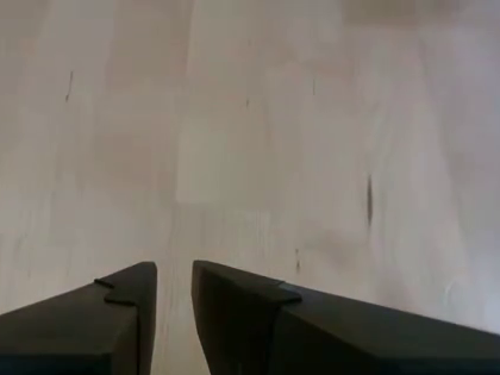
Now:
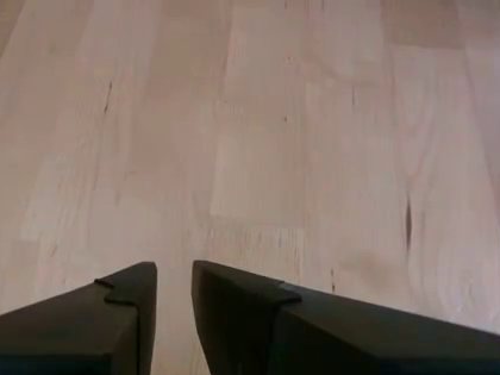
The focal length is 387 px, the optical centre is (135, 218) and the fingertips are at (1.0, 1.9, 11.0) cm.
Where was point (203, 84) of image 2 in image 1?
[164, 73]
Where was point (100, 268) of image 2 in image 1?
[68, 261]
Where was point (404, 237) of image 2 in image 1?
[365, 216]
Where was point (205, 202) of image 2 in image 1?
[170, 190]
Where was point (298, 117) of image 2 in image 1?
[259, 101]
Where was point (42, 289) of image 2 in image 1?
[7, 285]
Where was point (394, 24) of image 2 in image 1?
[352, 6]
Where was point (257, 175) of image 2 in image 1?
[222, 161]
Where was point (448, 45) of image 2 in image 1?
[404, 26]
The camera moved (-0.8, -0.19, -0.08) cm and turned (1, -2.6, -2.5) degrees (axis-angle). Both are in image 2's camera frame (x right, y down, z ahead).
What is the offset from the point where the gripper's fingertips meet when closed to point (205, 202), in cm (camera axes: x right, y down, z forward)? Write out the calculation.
In image 1: (170, 190)
Lens distortion: small
Without the rotation = (170, 190) rotated by (-1, 2.6, 2.5) degrees = (189, 199)
Disparity in x = 189 - 205 = -16 px
Pixels from centre = 189 - 135 = 54 px
Depth = (focal length × move right - pixels from centre × move ahead) / disparity = (387 × (-0.8) - 54 × (-0.08)) / (-16) = (-309.6 - (-4.32)) / (-16) = -305.28 / (-16) = 19.1 cm
Right of the camera = (x - centre x) × depth / focal length = (205 - 135) × 19.1 / 387 = 3.5 cm
Down from the camera = (y - centre y) × depth / focal length = (202 - 218) × 19.1 / 387 = -0.8 cm
From the fingertips = (right, down, depth) - fingertips = (3.5, -0.8, 19.1) - (1.0, 1.9, 11.0) = (2.5, -2.7, 8.1) cm
Between the fingers? no
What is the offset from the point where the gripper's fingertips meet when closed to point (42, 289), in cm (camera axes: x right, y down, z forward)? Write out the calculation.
In image 1: (7, 285)
Lens distortion: small
Without the rotation = (7, 285) rotated by (-1, 2.6, 2.5) degrees = (23, 286)
Disparity in x = 23 - 42 = -19 px
Pixels from centre = 23 - 135 = -112 px
Depth = (focal length × move right - pixels from centre × move ahead) / disparity = (387 × (-0.8) - (-112) × (-0.08)) / (-19) = (-309.6 - 8.96) / (-19) = -318.56 / (-19) = 16.8 cm
Right of the camera = (x - centre x) × depth / focal length = (42 - 135) × 16.8 / 387 = -4.0 cm
Down from the camera = (y - centre y) × depth / focal length = (289 - 218) × 16.8 / 387 = 3.1 cm
From the fingertips = (right, down, depth) - fingertips = (-4.0, 3.1, 16.8) - (1.0, 1.9, 11.0) = (-5.0, 1.2, 5.8) cm
Between the fingers? no
